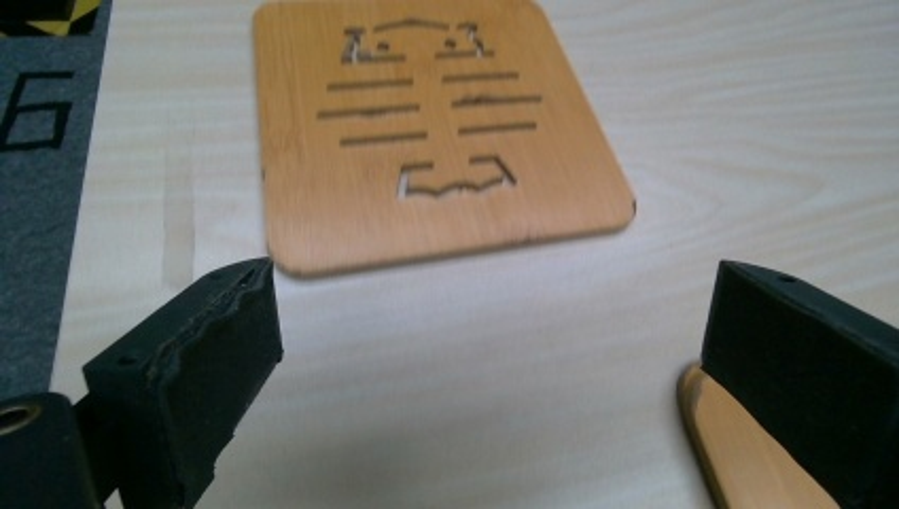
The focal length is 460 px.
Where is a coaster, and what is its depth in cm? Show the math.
Pixel: (437, 155)
Endpoints: (261, 141), (595, 118)
Apparent size = sqrt((595 - 261)^2 + (141 - 118)^2) = 335 px
True size ≈ 14.3 cm
Depth = focal length * true size / apparent size = 460 * 14.3 / 335 = 19.6 cm
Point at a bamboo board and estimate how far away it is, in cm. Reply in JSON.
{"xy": [758, 478], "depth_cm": 13.5}
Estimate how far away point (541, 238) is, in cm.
17.4
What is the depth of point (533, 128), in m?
0.20
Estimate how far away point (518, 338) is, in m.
0.15
